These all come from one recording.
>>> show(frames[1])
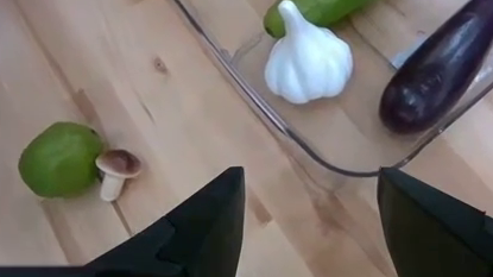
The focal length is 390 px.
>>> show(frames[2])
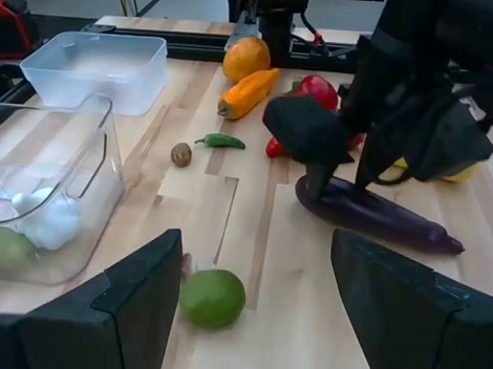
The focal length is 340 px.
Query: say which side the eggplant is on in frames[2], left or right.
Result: Right.
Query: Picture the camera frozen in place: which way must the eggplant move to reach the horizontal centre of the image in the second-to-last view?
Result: Left.
